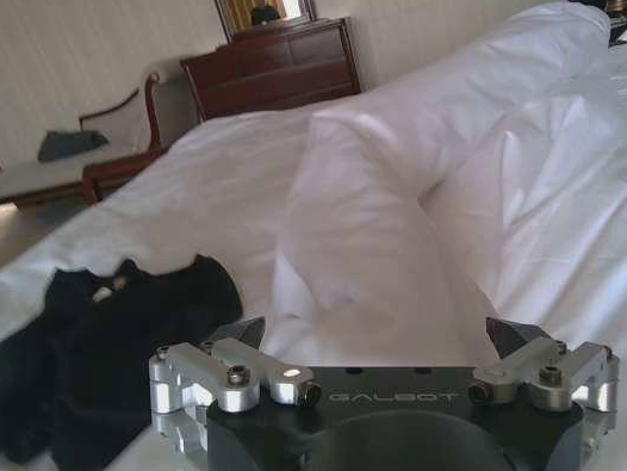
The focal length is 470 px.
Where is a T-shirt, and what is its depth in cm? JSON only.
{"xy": [99, 336], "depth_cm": 47.0}
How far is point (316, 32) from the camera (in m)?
3.078
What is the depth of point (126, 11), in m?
3.511
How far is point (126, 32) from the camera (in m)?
3.578
